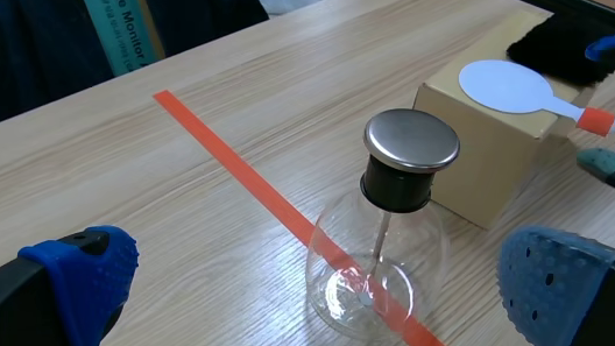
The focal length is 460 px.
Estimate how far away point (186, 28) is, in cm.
62.2
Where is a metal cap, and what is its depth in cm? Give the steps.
Position in the image: (411, 141)
Opposite edges: (365, 129), (457, 152)
Span in pixels = sqrt((457 - 365)**2 + (152 - 129)**2) = 95 px
Actual span ~ 4.8 cm
Depth = focal length * actual span / span in pixels = 460 * 4.8 / 95 = 23.2 cm
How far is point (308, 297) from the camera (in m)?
0.35
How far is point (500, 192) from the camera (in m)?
0.36
